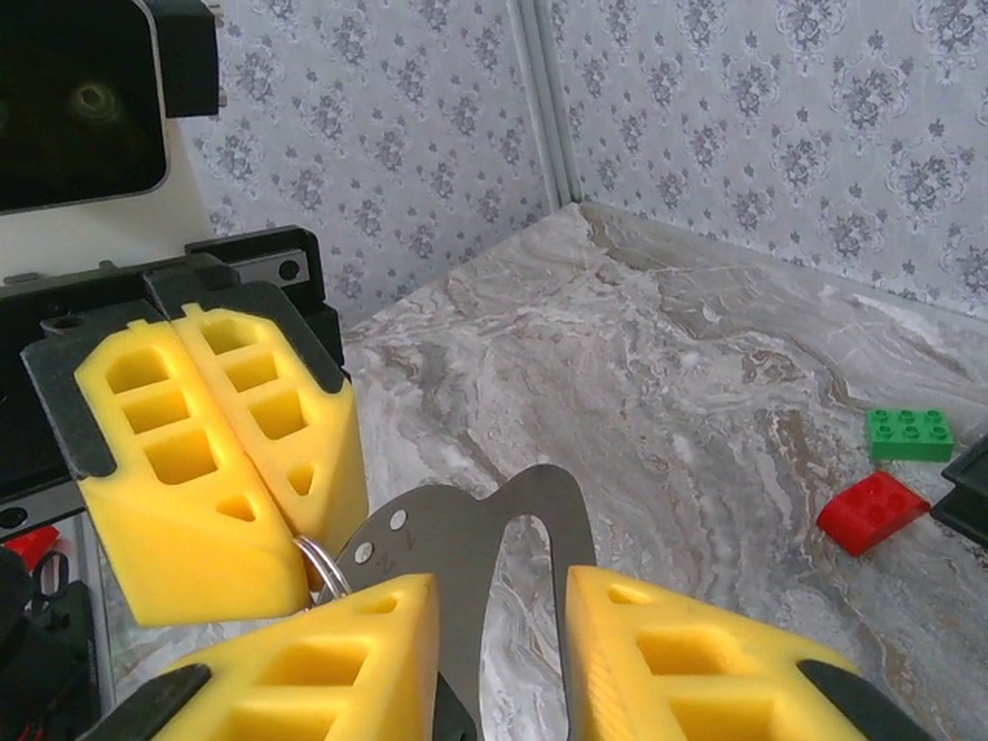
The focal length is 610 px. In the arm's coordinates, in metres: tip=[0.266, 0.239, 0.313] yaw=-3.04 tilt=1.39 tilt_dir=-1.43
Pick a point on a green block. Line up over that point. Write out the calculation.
Green block: at (900, 433)
Going straight down, the gripper lands: below the image
Gap right in the image ≈ 0.231 m
Gap up in the image ≈ 0.257 m
Image right, in the arm's axes = (cos(yaw), sin(yaw)) = (cos(-3.04), sin(-3.04)) = (-0.995, -0.101)
Image up, in the arm's axes = (-sin(yaw), cos(yaw)) = (0.101, -0.995)
Move = gap right * image right + gap up * image up = 0.231 * (-0.995, -0.101) + 0.257 * (0.101, -0.995) = (-0.204, -0.279) m
New position = tip + move = (0.266, 0.239) + (-0.204, -0.279) = (0.062, -0.040) m
Length of the move = sqrt((-0.204)^2 + (-0.279)^2) = 0.346 m
Lined up to begin with (within 0.02 m)? 0.346 >= 0.02, so no
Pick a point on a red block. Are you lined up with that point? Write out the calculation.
Red block: at (876, 508)
Going straight down, the gripper lands: below the image
Gap right in the image ≈ 0.186 m
Gap up in the image ≈ 0.199 m
Image right, in the arm's axes = (cos(yaw), sin(yaw)) = (cos(-3.04), sin(-3.04)) = (-0.995, -0.101)
Image up, in the arm's axes = (-sin(yaw), cos(yaw)) = (0.101, -0.995)
Move = gap right * image right + gap up * image up = 0.186 * (-0.995, -0.101) + 0.199 * (0.101, -0.995) = (-0.165, -0.217) m
New position = tip + move = (0.266, 0.239) + (-0.165, -0.217) = (0.101, 0.022) m
Length of the move = sqrt((-0.165)^2 + (-0.217)^2) = 0.273 m
Lined up (within 0.02 m)? 0.273 >= 0.02, so no
